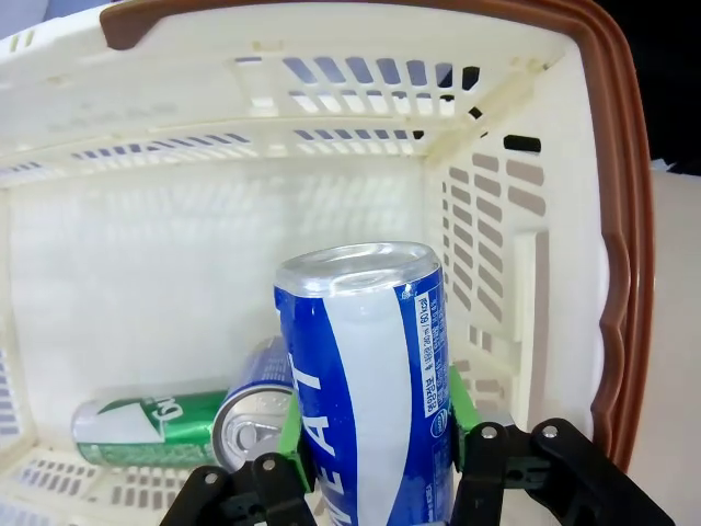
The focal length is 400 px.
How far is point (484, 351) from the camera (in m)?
0.192
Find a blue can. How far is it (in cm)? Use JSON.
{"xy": [367, 374], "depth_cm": 10.1}
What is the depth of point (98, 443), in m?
0.228
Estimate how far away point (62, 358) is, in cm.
26.0
